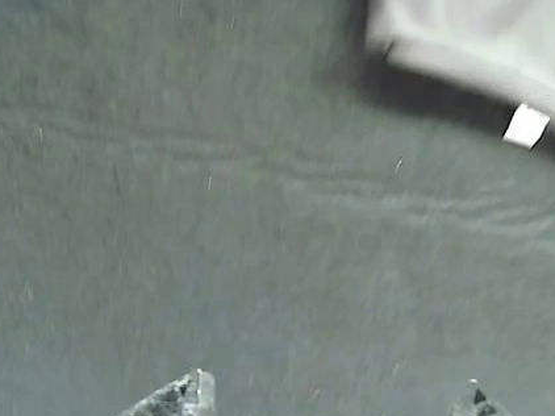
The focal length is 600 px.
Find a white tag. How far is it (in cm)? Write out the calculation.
Position in the image: (526, 125)
Edges: (509, 120), (542, 137)
Span in the image = √((542 - 509)² + (137 - 120)²) = 37 px
Actual span ≈ 1.7 cm
Distance = focal length · actual span / span in the image = 600 · 1.7 / 37 = 27.6 cm
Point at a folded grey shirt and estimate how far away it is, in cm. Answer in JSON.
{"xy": [550, 57], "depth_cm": 23.5}
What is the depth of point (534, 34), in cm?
23.4
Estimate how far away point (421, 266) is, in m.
0.278
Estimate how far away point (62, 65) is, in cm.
26.1
